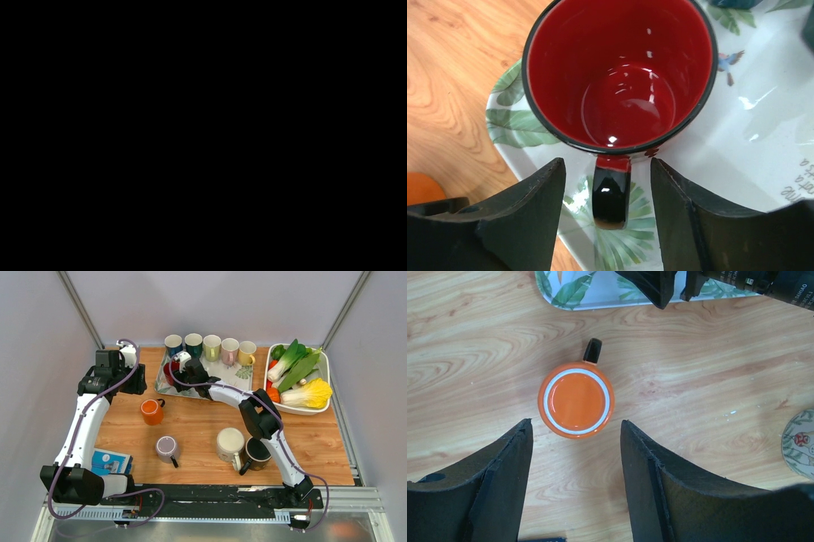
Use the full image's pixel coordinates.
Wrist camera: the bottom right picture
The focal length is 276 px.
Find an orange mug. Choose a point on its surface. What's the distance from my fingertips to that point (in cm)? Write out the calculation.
Where the fingertips would meet: at (575, 424), depth ≈ 14.9 cm
Orange mug: at (576, 400), depth ≈ 29.3 cm
Ahead = object depth - fingertip depth = 29.3 - 14.9 = 14.4 cm
Right of the fingertips ≈ -0.1 cm
Down from the fingertips ≈ -0.8 cm
Straight-line distance = √(ahead² + right² + down²) = √(14.4² + (-0.1)² + (-0.8)²) = 14.4 cm
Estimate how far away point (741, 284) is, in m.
0.232
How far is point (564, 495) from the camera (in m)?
0.383
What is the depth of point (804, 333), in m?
0.387
